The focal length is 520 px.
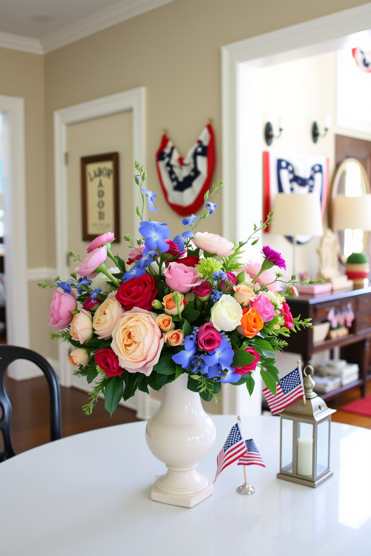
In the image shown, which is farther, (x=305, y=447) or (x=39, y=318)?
(x=39, y=318)

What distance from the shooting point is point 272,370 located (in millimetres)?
1058

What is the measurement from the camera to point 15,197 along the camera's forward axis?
14.3ft

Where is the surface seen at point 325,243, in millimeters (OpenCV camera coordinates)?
(1049, -259, 3918)

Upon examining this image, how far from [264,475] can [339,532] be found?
256mm

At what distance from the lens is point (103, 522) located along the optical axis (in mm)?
1044

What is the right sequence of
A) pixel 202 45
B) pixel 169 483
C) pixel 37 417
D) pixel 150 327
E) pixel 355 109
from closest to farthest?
pixel 150 327 < pixel 169 483 < pixel 202 45 < pixel 37 417 < pixel 355 109

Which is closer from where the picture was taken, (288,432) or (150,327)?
(150,327)

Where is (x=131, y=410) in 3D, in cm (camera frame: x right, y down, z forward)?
(-39, 95, 376)

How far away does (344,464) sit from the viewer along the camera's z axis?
4.18 feet

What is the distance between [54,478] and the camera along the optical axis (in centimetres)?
123

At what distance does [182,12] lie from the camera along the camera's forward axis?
3.15m

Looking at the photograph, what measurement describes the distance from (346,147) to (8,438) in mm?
3679

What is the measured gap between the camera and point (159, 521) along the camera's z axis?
1039 millimetres

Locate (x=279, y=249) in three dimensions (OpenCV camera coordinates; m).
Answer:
(0.66, -0.20, 3.67)

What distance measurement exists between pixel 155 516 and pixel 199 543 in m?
0.12

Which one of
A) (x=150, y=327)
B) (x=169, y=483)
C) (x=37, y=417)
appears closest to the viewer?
(x=150, y=327)

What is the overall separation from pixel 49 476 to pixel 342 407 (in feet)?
10.2

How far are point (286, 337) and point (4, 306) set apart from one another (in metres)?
4.18

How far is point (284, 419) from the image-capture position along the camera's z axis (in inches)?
47.1

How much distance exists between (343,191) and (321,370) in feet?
4.85

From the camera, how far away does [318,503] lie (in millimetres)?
1099

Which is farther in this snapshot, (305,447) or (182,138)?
(182,138)
